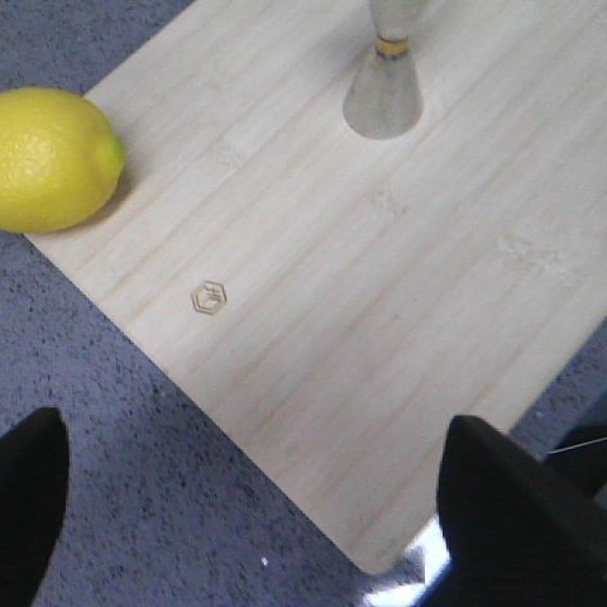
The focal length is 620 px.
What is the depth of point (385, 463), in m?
0.266
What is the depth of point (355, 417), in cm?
27.3
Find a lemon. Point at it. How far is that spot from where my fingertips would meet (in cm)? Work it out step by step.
Where the fingertips would meet: at (256, 455), depth ~ 11.6 cm
Lemon: at (32, 158), depth ~ 26.3 cm
Ahead = object depth - fingertip depth = 26.3 - 11.6 = 14.7 cm
Right of the fingertips ~ -9.5 cm
Down from the fingertips ~ -8.3 cm
Distance = sqrt(ahead**2 + right**2 + down**2) = sqrt(14.7**2 + (-9.5)**2 + (-8.3)**2) = 19.4 cm
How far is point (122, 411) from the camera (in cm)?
30.3
